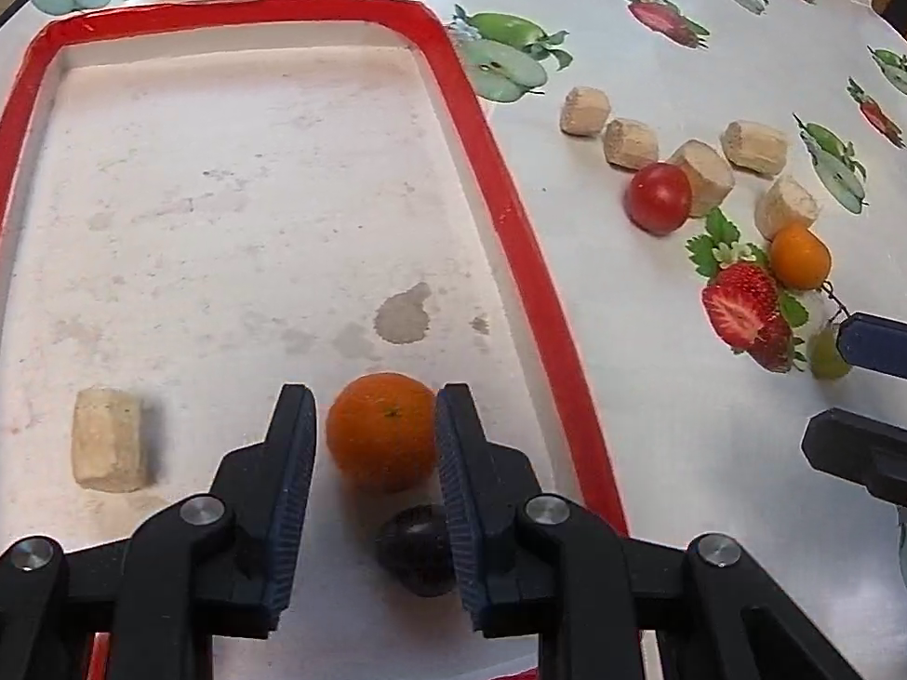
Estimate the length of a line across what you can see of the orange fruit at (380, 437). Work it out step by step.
Real span ≈ 3.5 cm
Opposite edges: (377, 373), (383, 490)
Span in pixels = √((383 - 377)² + (490 - 373)²) = 117 px
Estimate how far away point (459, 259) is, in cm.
22.8
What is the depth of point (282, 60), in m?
0.285
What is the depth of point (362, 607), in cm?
15.0
